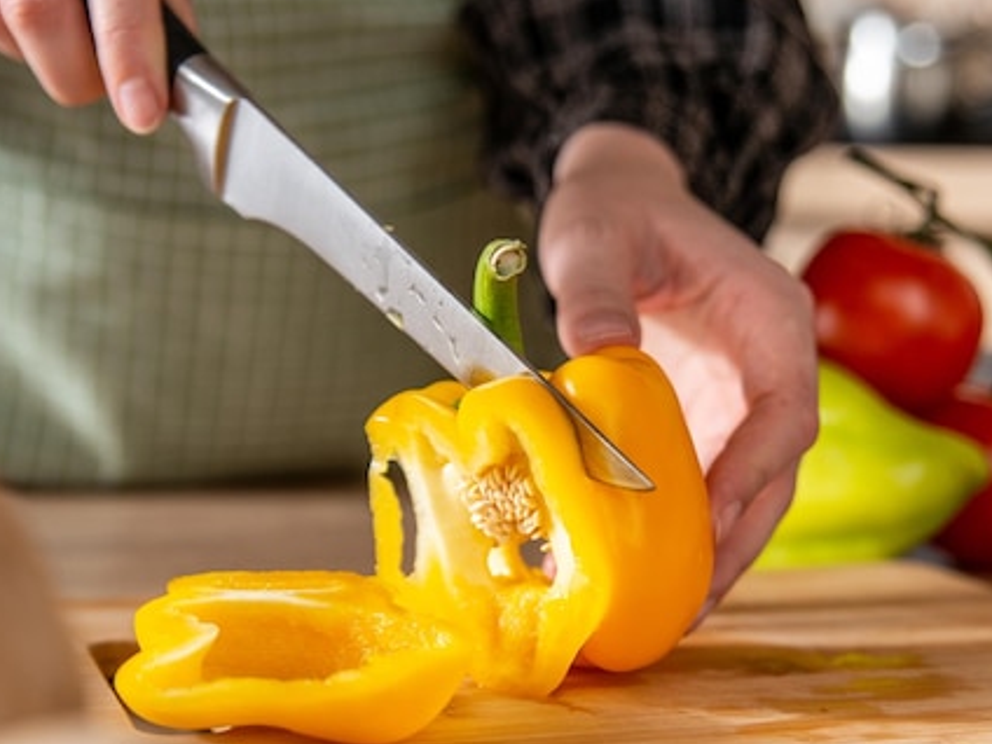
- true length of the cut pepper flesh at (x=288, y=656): 8.2 cm
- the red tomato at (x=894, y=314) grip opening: 6.6 cm
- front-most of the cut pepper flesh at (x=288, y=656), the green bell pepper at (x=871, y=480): The cut pepper flesh
